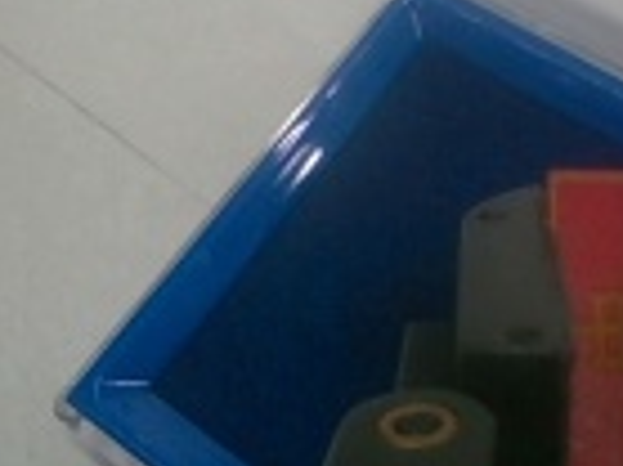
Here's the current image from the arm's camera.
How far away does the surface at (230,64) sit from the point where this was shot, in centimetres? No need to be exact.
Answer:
Depth: 18 centimetres.
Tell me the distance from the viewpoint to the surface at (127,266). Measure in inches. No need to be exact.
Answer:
Maybe 7 inches.
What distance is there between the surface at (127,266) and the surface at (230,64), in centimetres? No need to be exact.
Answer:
Best guess: 4 centimetres.
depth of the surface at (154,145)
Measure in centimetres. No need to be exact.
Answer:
About 18 centimetres.
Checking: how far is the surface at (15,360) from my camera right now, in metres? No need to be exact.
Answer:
Roughly 0.17 metres from the viewpoint.
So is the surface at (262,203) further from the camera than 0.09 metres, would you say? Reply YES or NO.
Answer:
YES
